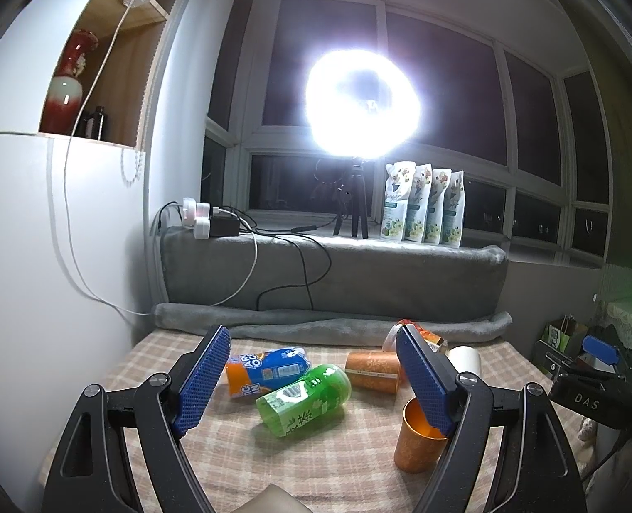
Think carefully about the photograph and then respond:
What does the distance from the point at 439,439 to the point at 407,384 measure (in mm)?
209

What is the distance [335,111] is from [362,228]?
29.7cm

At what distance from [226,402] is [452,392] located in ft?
1.13

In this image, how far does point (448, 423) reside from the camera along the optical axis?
60 mm

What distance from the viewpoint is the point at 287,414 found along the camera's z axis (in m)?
0.26

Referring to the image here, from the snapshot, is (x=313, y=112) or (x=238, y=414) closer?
(x=238, y=414)

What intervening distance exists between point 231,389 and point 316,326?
0.23 meters

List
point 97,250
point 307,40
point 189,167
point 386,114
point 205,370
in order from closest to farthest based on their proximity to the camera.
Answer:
point 205,370, point 97,250, point 386,114, point 189,167, point 307,40

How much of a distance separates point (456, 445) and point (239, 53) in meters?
1.56

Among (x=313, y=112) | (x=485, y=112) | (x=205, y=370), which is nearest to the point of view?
(x=205, y=370)

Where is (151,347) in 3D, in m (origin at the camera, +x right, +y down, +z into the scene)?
(-0.324, 0.179, 0.408)

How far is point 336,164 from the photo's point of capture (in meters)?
1.25

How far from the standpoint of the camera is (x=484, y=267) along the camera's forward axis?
52.2 centimetres

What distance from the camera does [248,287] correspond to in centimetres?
52.9

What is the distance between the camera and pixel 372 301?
538 millimetres

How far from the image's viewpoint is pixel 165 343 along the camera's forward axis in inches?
17.02

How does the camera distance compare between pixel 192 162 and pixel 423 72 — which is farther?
pixel 423 72

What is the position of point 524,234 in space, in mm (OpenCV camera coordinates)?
(1389, -151, 1288)

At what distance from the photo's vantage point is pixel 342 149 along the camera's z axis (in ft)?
1.87

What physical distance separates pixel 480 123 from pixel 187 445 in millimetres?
1831

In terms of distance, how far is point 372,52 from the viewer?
3.537 ft

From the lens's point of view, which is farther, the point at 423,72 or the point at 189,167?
the point at 423,72

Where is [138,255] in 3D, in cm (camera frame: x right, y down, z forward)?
(-40.9, -0.4, 48.7)
